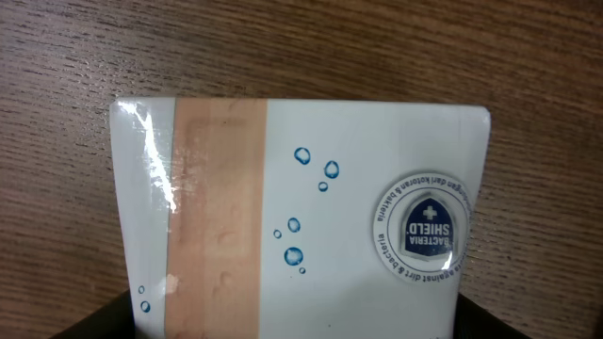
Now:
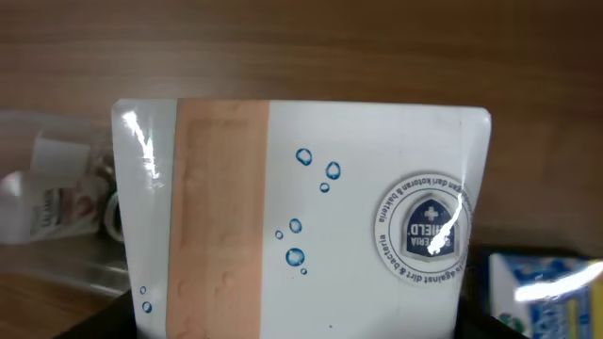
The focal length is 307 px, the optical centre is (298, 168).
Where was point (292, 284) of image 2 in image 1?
moved
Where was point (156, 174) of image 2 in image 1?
moved
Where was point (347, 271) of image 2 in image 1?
moved
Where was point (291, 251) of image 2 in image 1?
moved
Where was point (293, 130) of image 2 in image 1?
moved
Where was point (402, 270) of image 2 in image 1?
moved
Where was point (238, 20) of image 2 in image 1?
out of view
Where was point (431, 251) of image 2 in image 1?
moved
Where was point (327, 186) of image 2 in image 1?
moved
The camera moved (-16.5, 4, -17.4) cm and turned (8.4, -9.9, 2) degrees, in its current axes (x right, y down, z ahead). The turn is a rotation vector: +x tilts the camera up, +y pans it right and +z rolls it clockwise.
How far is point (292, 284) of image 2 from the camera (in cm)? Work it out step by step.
Same point in image 1: it moved, so can't triangulate
Depth ≈ 6.8 cm
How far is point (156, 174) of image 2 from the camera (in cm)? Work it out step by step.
Same point in image 1: it moved, so can't triangulate
Depth ≈ 6.7 cm
